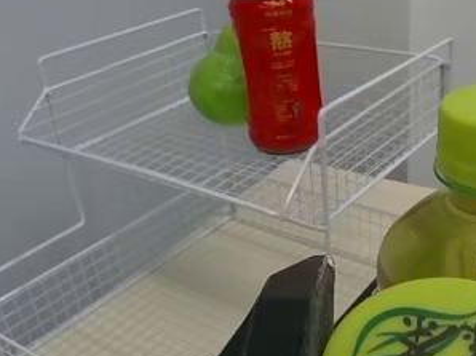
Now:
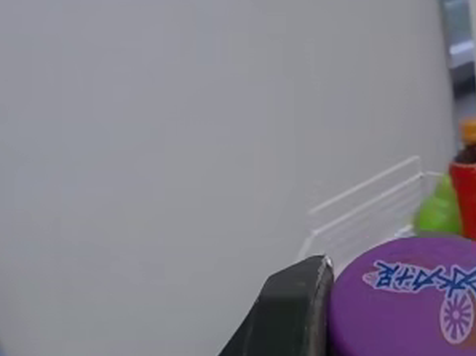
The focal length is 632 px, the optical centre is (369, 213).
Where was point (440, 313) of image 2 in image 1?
moved
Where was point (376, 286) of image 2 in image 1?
moved
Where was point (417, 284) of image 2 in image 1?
moved
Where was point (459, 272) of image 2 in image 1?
moved
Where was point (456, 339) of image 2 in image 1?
moved
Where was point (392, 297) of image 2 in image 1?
moved
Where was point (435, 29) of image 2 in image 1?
out of view
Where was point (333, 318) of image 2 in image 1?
on the gripper
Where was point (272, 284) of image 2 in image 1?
on the gripper
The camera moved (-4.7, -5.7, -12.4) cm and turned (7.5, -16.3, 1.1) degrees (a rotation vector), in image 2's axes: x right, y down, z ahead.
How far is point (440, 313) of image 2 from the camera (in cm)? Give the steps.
Match in image 1: it moved, so can't triangulate
Depth ≈ 8.4 cm
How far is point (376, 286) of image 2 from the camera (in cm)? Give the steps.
Match in image 1: it moved, so can't triangulate
Depth ≈ 8.9 cm
